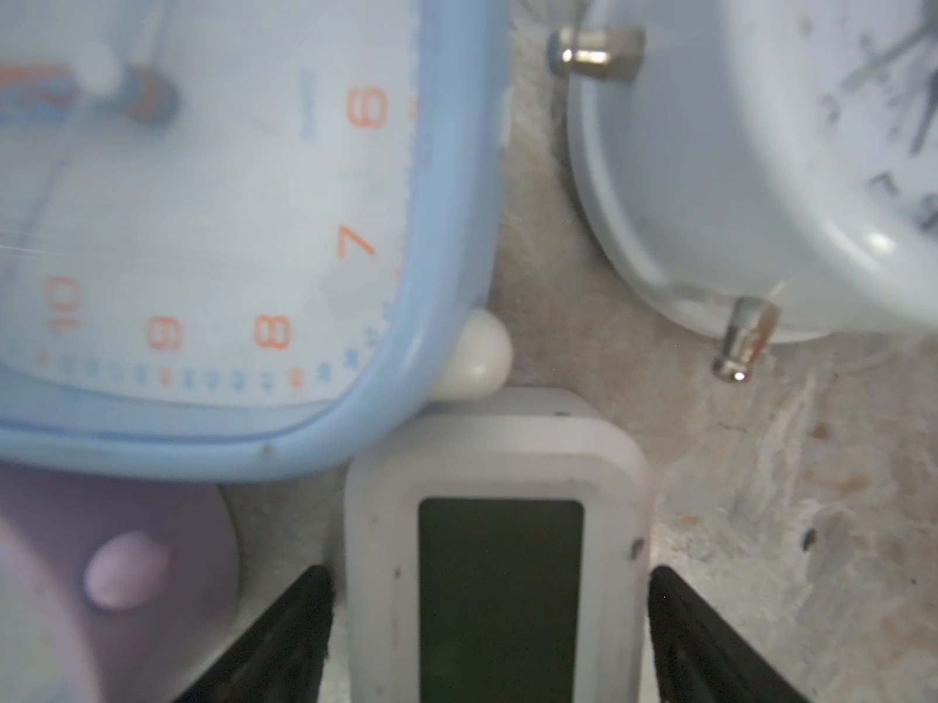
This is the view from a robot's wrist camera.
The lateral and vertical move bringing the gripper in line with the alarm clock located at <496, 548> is 0 cm left and 3 cm up.
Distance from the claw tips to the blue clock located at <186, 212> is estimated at 9 cm.
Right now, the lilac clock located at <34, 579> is 8 cm from the gripper tips.
